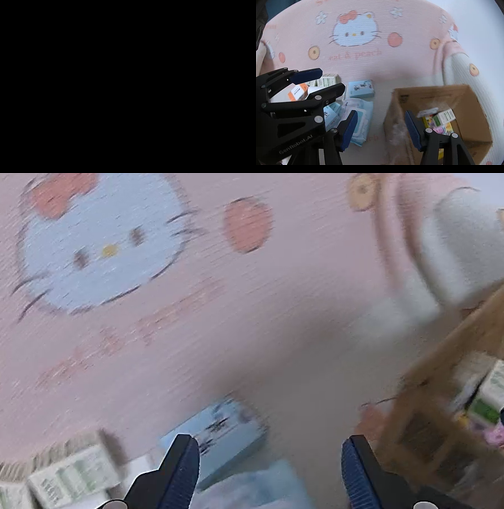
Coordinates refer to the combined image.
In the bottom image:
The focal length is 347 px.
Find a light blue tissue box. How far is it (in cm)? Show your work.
Location: (221, 430)
Edges: (196, 414), (235, 464)
Apparent size = sqrt((235 - 196)^2 + (464 - 414)^2) = 63 px
True size ≈ 6.8 cm
Depth = focal length * true size / apparent size = 347 * 6.8 / 63 = 37.5 cm
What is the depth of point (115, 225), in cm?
30.6
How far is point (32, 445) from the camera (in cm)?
29.3
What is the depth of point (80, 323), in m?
0.307
